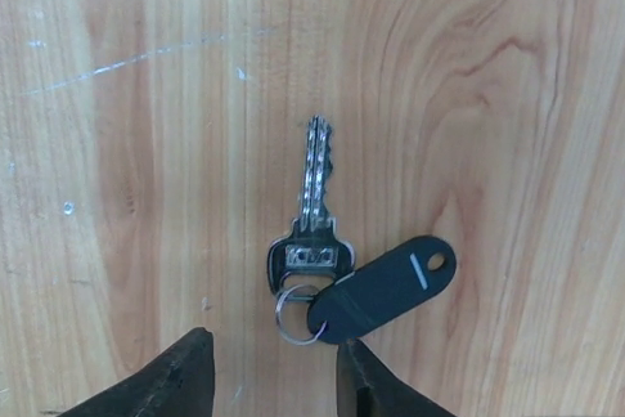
Guess the length of the black tag at (x=401, y=281).

0.048 m

How much distance lies between the silver key at (x=310, y=252) and the black tag at (x=401, y=281), point to point?

0.029 m

